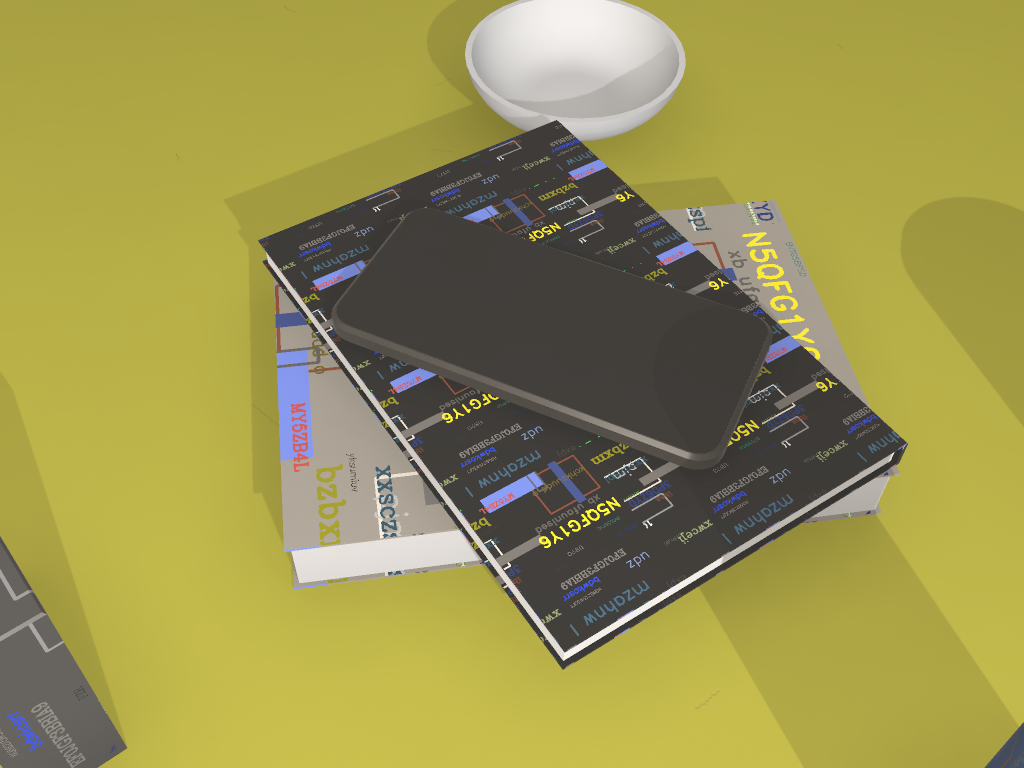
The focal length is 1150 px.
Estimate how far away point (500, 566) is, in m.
0.359
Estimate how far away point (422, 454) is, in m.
0.385
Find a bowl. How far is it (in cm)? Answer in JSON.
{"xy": [575, 65], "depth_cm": 58.4}
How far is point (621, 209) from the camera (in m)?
0.465
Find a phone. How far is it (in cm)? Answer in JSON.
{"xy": [558, 335], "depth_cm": 40.9}
